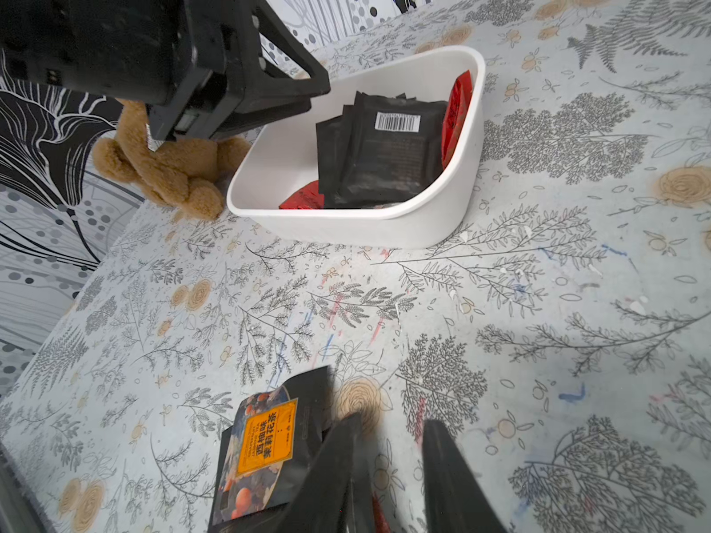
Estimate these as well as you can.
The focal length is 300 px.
I need to move sideways to line up with the orange label, and the move is 9 centimetres left.
I need to move sideways to line up with the brown plush toy, and the move is 28 centimetres left.
The fingertips would come level with the orange label after a forward move of 8 centimetres.
Looking down the gripper's axis, the fingertips are behind the brown plush toy by 33 centimetres.
